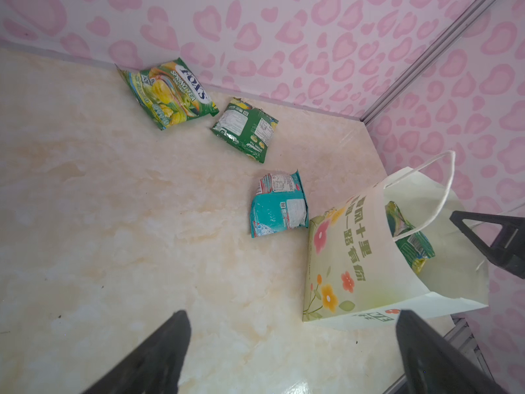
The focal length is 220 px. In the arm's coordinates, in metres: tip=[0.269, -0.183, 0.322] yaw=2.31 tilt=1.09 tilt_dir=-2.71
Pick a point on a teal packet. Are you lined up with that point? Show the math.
Teal packet: pixel (279, 208)
Going straight down, the gripper lands at: (184, 336)
Gap right in the picture ≈ 0.133 m
Gap up in the picture ≈ 0.217 m
Picture right, in the arm's axes = (cos(yaw), sin(yaw)) = (cos(2.31), sin(2.31)) = (-0.674, 0.739)
Picture up, in the arm's axes = (-sin(yaw), cos(yaw)) = (-0.739, -0.674)
Move = gap right × picture right + gap up × picture up = 0.133 × (-0.674, 0.739) + 0.217 × (-0.739, -0.674) = (-0.250, -0.048) m
Target = tip + move = (0.269, -0.183) + (-0.250, -0.048) = (0.019, -0.231) m
Distance to move = √((-0.250)² + (-0.048)²) = 0.255 m
Lined up (within 0.02 m)? 0.255 ≥ 0.02, so no
